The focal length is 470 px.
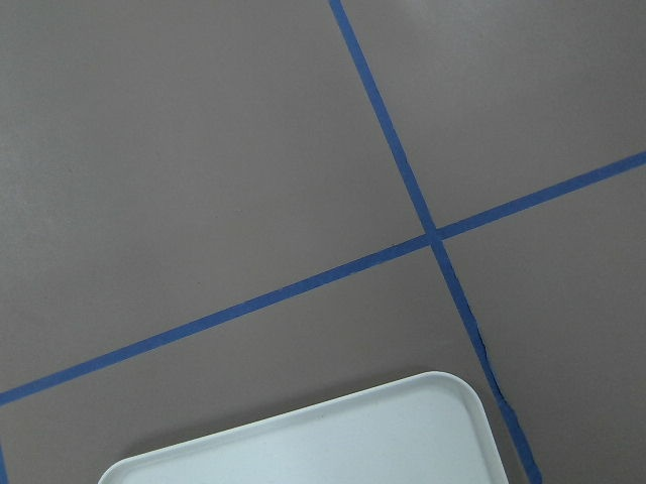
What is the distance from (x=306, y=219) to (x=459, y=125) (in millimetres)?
152

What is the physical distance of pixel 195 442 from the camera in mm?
368

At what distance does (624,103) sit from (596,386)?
230mm

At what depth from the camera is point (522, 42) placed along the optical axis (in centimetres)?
40.3

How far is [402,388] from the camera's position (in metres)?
0.364

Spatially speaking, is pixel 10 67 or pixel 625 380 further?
pixel 10 67

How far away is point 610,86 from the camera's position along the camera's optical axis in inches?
15.31

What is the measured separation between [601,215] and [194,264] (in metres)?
0.334

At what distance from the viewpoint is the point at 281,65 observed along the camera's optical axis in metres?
0.423

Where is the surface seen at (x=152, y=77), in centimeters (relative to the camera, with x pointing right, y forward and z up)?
(-15.8, 43.5, 15.6)

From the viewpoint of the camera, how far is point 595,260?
36.7 cm

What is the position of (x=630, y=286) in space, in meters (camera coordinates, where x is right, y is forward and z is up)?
(0.237, 0.361, -0.033)

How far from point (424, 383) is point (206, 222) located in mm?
223

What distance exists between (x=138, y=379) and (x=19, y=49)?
0.342 m

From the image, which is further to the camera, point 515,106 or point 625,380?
point 515,106

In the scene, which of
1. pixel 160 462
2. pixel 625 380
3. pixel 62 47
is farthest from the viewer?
pixel 62 47

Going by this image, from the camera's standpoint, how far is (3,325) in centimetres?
40.9

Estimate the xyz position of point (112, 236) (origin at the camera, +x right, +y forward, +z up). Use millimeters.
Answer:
(-185, 412, 7)

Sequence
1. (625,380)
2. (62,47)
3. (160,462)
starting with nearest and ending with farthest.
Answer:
(625,380), (160,462), (62,47)

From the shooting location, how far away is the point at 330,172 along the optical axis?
1.317 ft

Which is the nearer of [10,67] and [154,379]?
[154,379]

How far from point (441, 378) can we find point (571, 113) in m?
0.243

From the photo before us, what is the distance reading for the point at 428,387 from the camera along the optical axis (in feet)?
1.187
